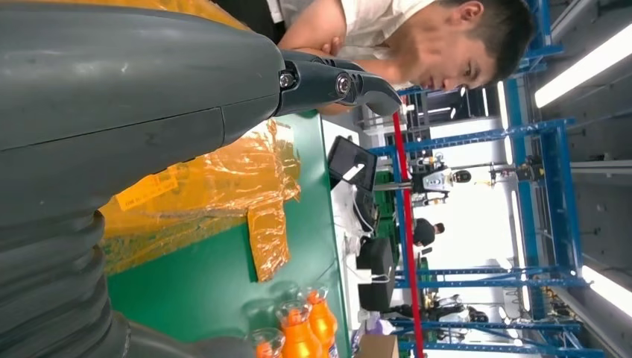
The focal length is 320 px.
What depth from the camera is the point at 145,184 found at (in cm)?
32.1
